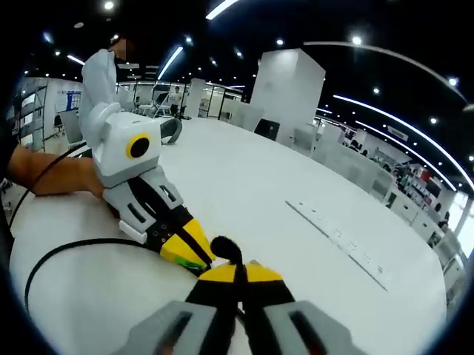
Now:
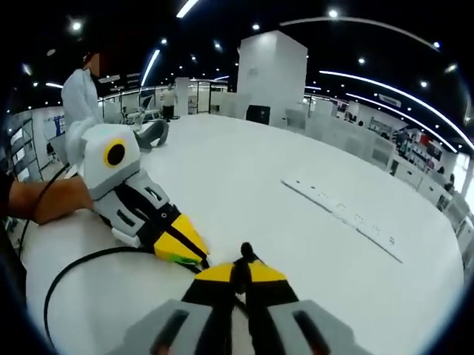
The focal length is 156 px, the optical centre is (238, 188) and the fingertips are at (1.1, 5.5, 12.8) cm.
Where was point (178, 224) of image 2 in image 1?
[189, 228]
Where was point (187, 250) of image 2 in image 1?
[193, 254]
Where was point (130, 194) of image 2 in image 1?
[144, 189]
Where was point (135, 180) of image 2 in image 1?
[150, 176]
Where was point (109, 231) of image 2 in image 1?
[113, 222]
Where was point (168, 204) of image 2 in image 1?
[181, 206]
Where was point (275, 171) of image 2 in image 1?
[280, 190]
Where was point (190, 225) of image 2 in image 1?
[201, 231]
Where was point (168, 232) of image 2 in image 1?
[178, 234]
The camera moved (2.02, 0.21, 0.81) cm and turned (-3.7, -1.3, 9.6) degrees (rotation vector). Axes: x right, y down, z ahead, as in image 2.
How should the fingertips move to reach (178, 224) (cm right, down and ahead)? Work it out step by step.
In image 1: (189, 228)
Lens distortion: too large to triangulate
Estimated depth ≈ 14.5 cm
Right of the camera ≈ -6.0 cm
Down from the camera ≈ 3.6 cm
Offset = (right, down, depth) - fingertips = (-6.0, 3.6, 14.5) - (1.1, 5.5, 12.8) = (-7.1, -1.9, 1.7) cm
If I closed now, would that point be between the fingertips? no
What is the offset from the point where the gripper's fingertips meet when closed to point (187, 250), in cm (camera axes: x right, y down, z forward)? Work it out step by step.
In image 1: (193, 254)
Lens distortion: too large to triangulate
Estimated depth ≈ 13.5 cm
Right of the camera ≈ -4.9 cm
Down from the camera ≈ 5.9 cm
Offset = (right, down, depth) - fingertips = (-4.9, 5.9, 13.5) - (1.1, 5.5, 12.8) = (-6.0, 0.4, 0.7) cm
If I closed now, would that point be between the fingertips? no
